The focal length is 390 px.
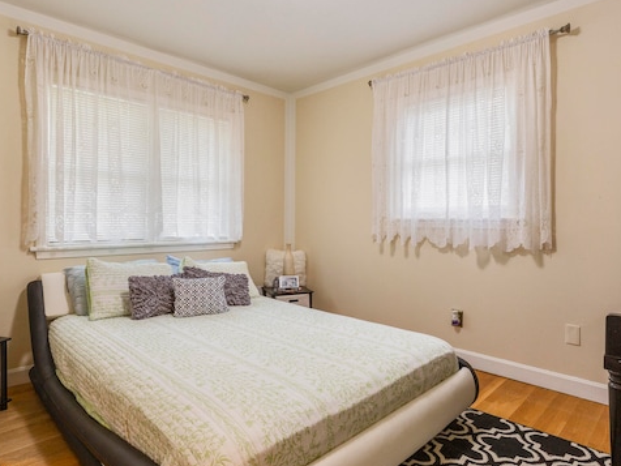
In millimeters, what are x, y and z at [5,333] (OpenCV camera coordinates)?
(-2131, 700, 2687)

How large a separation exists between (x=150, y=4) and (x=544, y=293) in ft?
11.2

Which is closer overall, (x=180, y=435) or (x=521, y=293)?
(x=180, y=435)

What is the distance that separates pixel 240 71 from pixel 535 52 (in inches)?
99.3

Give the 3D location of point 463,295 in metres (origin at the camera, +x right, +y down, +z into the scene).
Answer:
(1.23, 0.50, 3.22)

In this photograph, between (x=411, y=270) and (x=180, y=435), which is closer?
(x=180, y=435)

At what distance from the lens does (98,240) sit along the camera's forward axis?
303 cm

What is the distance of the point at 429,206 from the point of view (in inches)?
132

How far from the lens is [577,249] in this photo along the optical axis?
2.69m

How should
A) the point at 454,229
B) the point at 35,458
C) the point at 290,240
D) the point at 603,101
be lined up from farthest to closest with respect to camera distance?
the point at 290,240 → the point at 454,229 → the point at 603,101 → the point at 35,458

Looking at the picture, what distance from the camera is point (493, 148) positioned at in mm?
2942

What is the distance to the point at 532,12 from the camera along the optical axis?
278 cm

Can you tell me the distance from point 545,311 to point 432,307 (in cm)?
84

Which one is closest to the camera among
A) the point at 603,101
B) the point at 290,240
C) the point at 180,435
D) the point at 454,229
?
the point at 180,435

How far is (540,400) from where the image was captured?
266 cm

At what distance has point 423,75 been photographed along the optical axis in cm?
331

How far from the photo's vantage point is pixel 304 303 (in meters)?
3.92

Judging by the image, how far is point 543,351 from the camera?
2860 mm

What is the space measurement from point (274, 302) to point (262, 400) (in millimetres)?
1688

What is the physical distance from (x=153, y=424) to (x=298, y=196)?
131 inches

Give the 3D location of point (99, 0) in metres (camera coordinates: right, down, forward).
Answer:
(-1.43, -1.58, 2.56)

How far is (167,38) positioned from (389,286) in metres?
2.88

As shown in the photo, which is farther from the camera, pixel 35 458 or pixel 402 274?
pixel 402 274
